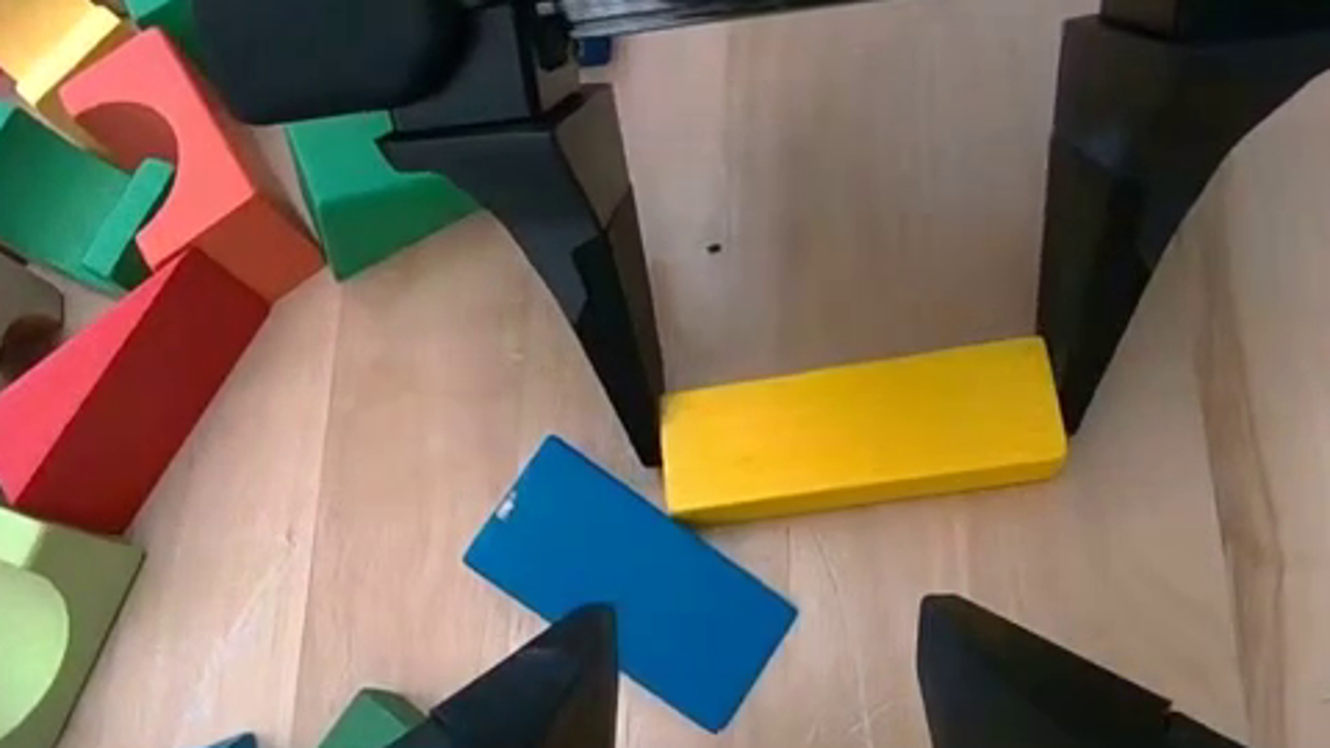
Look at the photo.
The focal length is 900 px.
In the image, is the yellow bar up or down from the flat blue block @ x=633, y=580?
Up.
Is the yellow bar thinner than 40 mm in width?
Yep.
